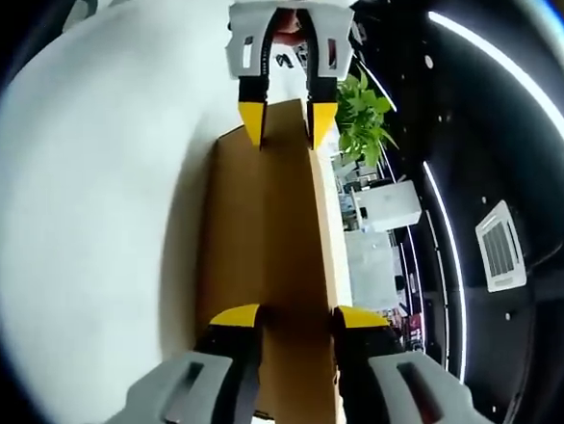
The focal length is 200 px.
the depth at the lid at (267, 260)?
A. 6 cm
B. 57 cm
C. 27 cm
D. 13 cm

D. 13 cm

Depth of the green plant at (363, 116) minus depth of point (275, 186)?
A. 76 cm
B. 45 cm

B. 45 cm

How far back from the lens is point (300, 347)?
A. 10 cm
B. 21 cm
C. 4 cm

A. 10 cm

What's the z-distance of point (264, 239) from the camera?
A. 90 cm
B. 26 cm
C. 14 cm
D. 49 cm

C. 14 cm

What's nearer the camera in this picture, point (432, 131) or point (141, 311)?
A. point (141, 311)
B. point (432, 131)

A. point (141, 311)

